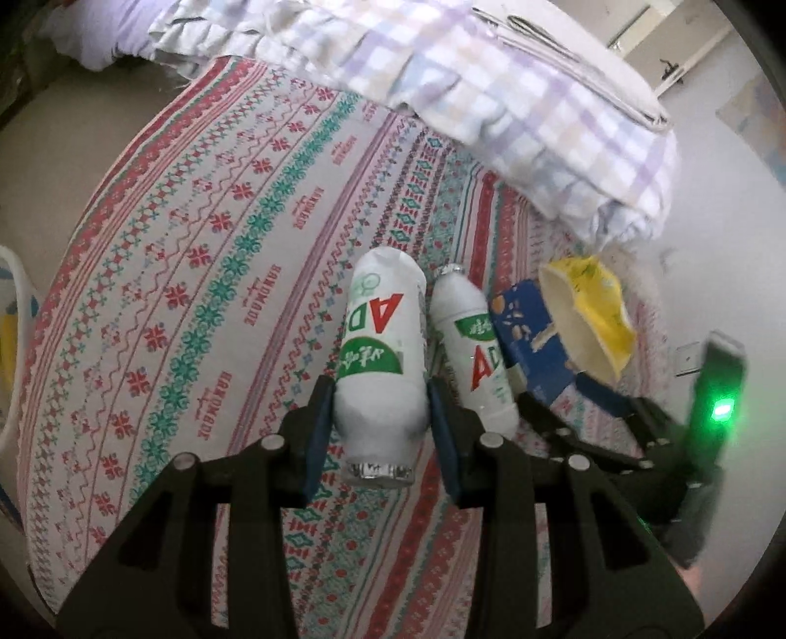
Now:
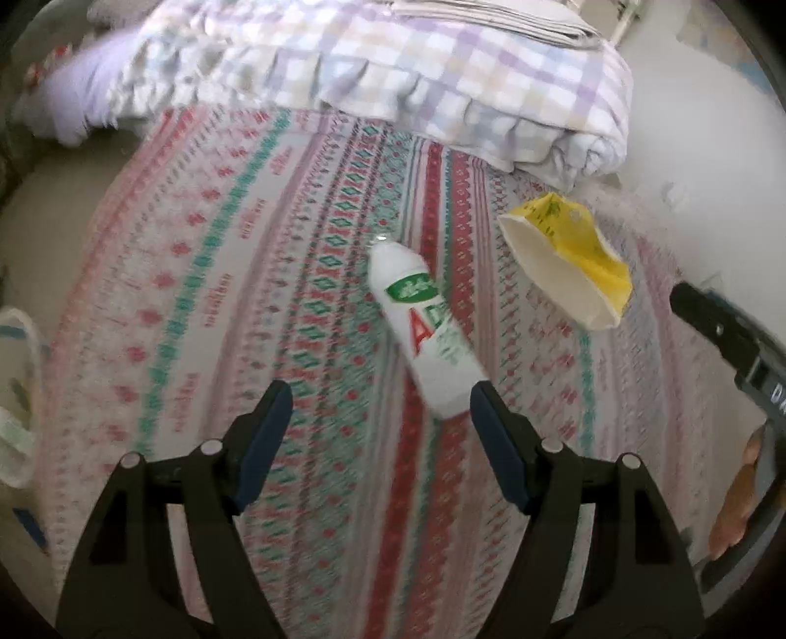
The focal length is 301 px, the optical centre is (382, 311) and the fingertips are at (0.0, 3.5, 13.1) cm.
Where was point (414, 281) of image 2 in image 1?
[482, 321]
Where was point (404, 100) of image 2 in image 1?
[484, 128]
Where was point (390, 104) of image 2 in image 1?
[472, 129]
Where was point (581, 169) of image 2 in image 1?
[615, 237]
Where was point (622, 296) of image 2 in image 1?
[624, 357]
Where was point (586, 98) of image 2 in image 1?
[644, 179]
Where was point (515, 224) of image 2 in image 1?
[555, 278]
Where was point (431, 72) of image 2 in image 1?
[517, 110]
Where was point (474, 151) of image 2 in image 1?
[526, 191]
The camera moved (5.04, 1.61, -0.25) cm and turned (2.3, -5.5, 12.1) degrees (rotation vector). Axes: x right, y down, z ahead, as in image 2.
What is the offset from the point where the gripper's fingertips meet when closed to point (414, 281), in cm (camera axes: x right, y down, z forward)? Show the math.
Match in image 1: (482, 321)
Lens distortion: small
With the camera's turn undone = (482, 321) rotated by (-2.3, 5.5, -12.1) degrees = (516, 308)
Disparity in x = 516 - 414 = 102 px
Pixels from centre = 516 - 382 = 134 px
Depth = (focal length * move right - pixels from centre * move ahead) / disparity = (301 * 5.04 - 134 * (-0.25)) / 102 = (1517.04 - (-33.5)) / 102 = 1550.54 / 102 = 15.2 cm
Right of the camera = (x - centre x) * depth / focal length = (414 - 382) * 15.2 / 301 = 1.6 cm
Down from the camera = (y - centre y) * depth / focal length = (281 - 311) * 15.2 / 301 = -1.5 cm
Offset = (right, down, depth) - fingertips = (1.6, -1.5, 15.2) - (0.0, 3.5, 13.1) = (1.6, -5.0, 2.1) cm
Between the fingers? no
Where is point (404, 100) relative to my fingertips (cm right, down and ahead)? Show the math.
Match in image 1: (484, 128)
Lens distortion: too large to triangulate
Depth by eye ≈ 20.2 cm
Right of the camera ≈ 1.8 cm
Down from the camera ≈ -17.3 cm
Offset = (right, down, depth) - fingertips = (1.8, -17.3, 20.2) - (0.0, 3.5, 13.1) = (1.8, -20.8, 7.1) cm
Between the fingers? no
